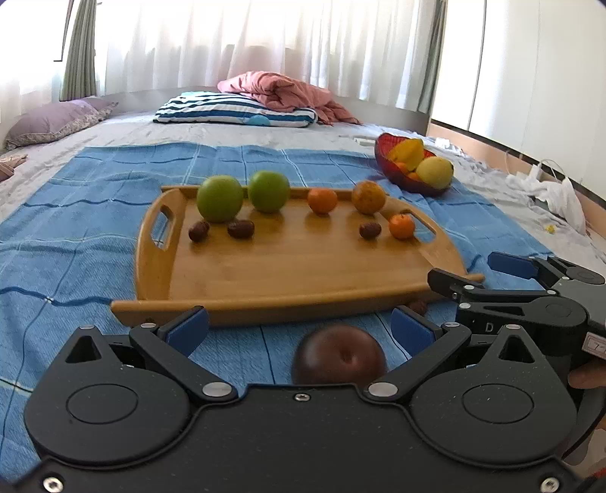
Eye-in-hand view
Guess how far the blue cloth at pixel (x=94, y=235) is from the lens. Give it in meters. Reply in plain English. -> From the viewpoint of this photo, the blue cloth at pixel (x=94, y=235) is 0.278 m away.
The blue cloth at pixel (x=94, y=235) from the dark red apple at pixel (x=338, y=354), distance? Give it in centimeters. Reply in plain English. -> The distance of the blue cloth at pixel (x=94, y=235) from the dark red apple at pixel (x=338, y=354) is about 30.8 cm.
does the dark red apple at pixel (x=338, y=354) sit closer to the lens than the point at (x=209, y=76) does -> yes
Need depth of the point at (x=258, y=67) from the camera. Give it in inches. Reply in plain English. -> Along the camera's viewing axis, the point at (x=258, y=67) is 57.0 in out.
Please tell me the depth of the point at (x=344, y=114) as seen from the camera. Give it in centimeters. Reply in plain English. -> From where the picture was taken, the point at (x=344, y=114) is about 151.5 cm away.
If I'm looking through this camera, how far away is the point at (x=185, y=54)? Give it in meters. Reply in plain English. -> The range from the camera to the point at (x=185, y=54) is 1.284 m.
